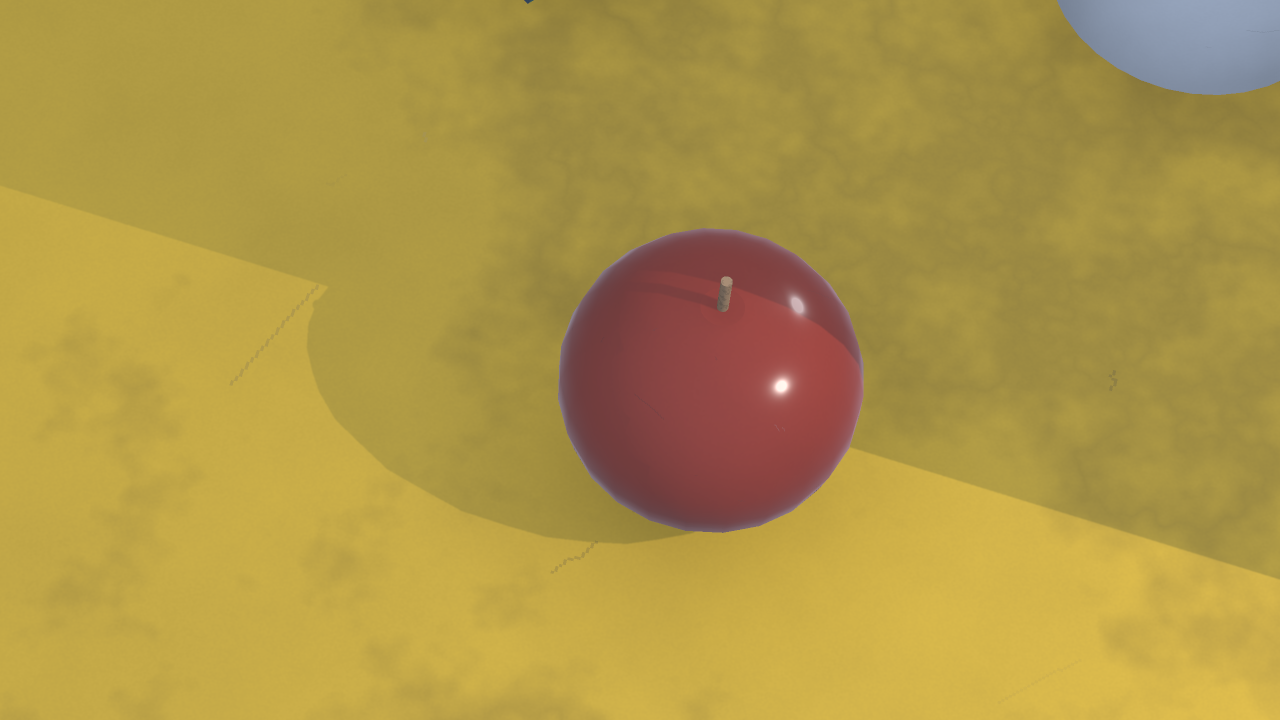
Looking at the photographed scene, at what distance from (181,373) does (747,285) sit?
136 millimetres

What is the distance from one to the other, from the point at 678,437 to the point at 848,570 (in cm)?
6.5

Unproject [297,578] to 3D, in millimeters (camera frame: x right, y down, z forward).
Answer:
(-75, 48, 970)

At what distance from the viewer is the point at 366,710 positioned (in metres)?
0.955

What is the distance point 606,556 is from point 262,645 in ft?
0.257

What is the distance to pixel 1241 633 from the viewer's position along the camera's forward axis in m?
0.980

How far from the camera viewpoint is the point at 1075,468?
998mm

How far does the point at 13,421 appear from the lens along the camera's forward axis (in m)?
0.986

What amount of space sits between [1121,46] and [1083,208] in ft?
0.139

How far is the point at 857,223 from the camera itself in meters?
1.028

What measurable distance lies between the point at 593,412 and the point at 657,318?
0.025 meters

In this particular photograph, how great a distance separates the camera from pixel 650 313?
943mm

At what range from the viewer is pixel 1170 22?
103.3cm

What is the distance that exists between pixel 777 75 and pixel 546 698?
17.3cm

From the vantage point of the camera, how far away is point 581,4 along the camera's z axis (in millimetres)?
1055

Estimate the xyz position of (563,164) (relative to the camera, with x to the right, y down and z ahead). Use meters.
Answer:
(-0.018, -0.045, 1.031)

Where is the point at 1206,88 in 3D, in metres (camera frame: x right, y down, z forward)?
(0.134, -0.064, 1.051)

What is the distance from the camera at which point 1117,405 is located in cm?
100.8
